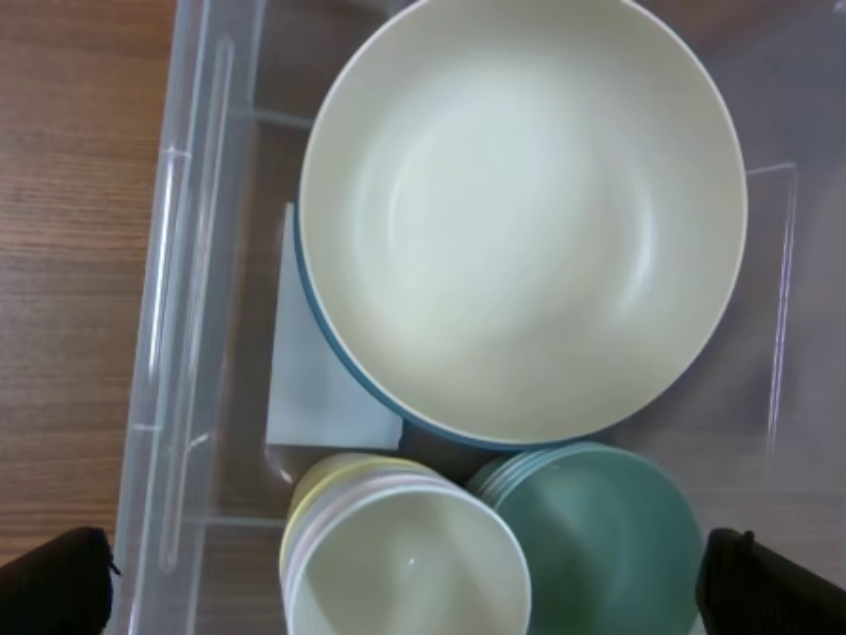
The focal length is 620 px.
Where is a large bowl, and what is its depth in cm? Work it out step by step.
Pixel: (524, 201)
Edge pixels: (299, 223), (744, 223)
Size in the image = 744 − 299 = 445 px
True size ≈ 20.2 cm
Distance from the camera = focal length × true size ÷ size in the image = 620 × 20.2 ÷ 445 = 28.1 cm
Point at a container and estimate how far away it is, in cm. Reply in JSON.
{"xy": [754, 431], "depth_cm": 38.8}
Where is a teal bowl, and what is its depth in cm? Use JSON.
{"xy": [593, 509], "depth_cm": 31.5}
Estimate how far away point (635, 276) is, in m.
0.308
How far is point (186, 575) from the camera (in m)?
0.305
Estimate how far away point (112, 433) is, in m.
0.298
